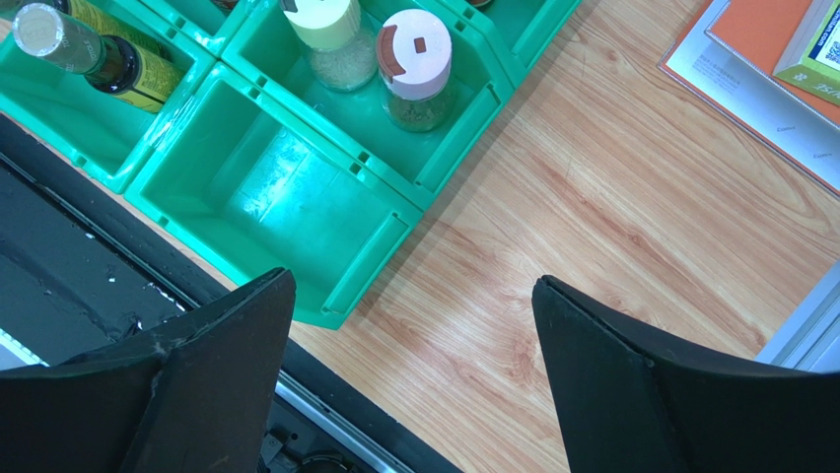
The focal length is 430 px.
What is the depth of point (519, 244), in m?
0.371
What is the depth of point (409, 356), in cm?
37.7
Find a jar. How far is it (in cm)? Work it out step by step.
Position in the image: (415, 39)
Endpoints: (380, 73), (451, 67)
Size in the image = sqrt((451 - 380)^2 + (73 - 67)^2) = 71 px
Physical size: about 4.4 cm
Depth = focal length * physical size / size in the image = 430 * 4.4 / 71 = 26.6 cm
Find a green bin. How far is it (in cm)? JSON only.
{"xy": [248, 186], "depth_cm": 37.5}
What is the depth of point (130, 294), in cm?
38.1
